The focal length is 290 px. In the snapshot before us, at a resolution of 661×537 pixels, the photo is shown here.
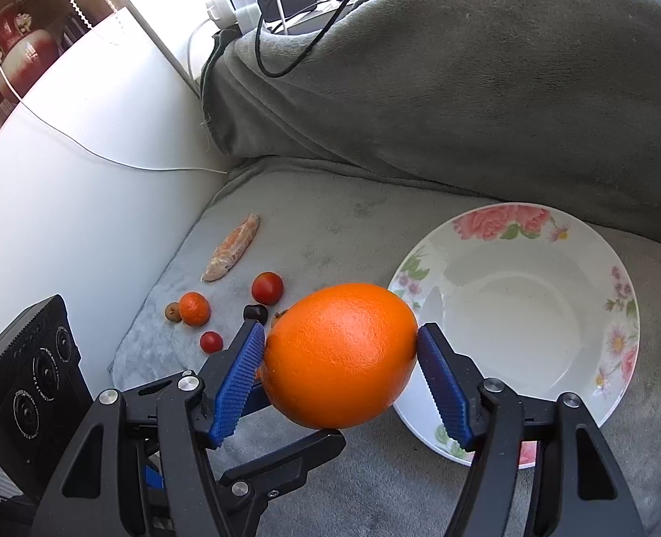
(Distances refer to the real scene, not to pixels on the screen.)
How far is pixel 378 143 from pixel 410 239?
105mm

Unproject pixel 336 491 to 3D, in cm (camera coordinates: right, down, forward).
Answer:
(0.3, 16.0, 16.3)

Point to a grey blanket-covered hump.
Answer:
(477, 78)

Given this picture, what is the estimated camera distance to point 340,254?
0.280 m

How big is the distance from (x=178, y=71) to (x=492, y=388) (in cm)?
54.1

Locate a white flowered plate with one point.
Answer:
(619, 312)

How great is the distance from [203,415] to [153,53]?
511mm

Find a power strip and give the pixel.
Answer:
(260, 6)

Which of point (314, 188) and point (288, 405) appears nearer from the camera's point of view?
point (288, 405)

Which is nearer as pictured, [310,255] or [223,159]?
[310,255]

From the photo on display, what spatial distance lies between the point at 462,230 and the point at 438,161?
0.257 ft

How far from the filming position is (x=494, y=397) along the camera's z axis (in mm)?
67

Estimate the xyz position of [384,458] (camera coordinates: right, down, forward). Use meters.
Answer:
(0.035, 0.131, 0.166)

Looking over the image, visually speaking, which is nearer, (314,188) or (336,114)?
(336,114)

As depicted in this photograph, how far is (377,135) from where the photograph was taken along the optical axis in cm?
25.6

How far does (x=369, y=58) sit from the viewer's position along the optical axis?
164 millimetres

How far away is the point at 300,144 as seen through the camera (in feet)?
1.169

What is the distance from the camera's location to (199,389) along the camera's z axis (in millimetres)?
73

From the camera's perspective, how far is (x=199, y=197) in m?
0.464

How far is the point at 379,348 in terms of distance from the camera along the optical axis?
106mm

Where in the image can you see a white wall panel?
(76,181)
